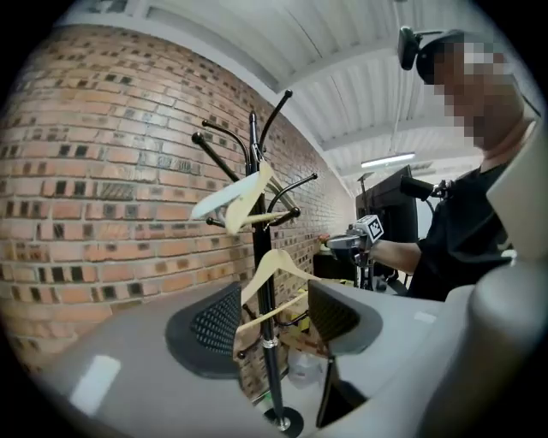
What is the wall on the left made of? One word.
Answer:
Brick
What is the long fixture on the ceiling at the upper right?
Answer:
It is a lit ceiling light.
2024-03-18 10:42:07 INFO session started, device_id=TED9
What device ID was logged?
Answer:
The logged device ID is TED9.
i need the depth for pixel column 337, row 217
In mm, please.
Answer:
2343 mm
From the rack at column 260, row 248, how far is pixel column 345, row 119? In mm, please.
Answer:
2372 mm
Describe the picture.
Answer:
A wrist or gripper camera view shows a black coat stand with hangers in front of a brick wall, with a person in a dark top and headgear standing on the right.
